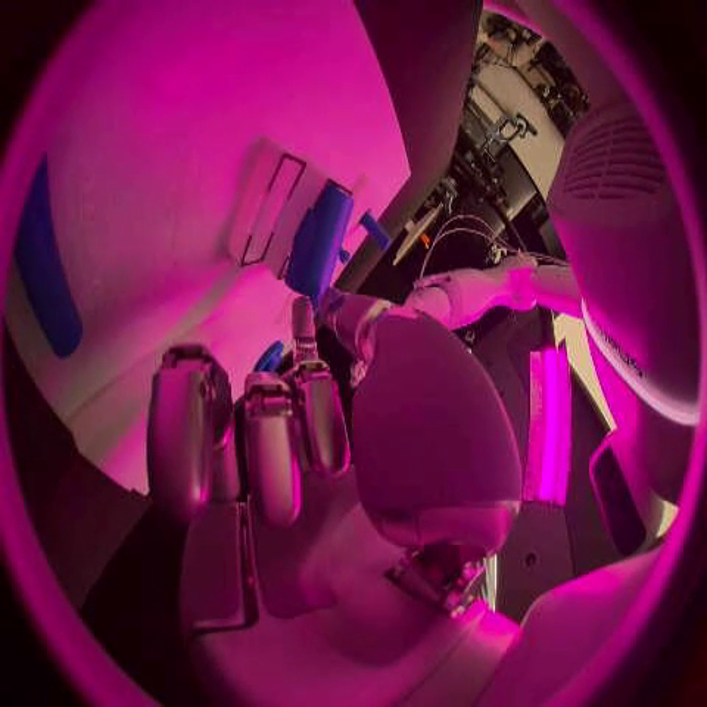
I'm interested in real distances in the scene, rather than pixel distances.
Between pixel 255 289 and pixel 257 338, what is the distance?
3.32 inches

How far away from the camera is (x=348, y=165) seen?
131 mm

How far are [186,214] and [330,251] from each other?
0.083m

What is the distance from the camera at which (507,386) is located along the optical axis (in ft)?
6.785

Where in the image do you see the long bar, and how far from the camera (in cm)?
(317, 240), 11.5 cm

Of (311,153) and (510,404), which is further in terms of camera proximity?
(510,404)

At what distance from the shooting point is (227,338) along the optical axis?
0.161 meters

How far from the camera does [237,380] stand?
0.257m

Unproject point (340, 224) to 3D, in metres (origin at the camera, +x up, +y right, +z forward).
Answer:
(0.065, -0.005, 0.115)

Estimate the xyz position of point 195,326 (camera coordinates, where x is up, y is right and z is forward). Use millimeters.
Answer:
(15, -104, 110)

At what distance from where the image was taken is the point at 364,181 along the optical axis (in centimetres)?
17.0

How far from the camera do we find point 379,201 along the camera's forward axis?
0.243 meters

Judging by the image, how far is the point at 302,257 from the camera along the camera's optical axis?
12.0 cm

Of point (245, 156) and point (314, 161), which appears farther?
point (314, 161)

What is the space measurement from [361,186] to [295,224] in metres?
0.102

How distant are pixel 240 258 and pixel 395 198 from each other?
1.011 ft

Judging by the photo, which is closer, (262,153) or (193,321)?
(262,153)

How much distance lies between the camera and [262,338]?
24.4cm
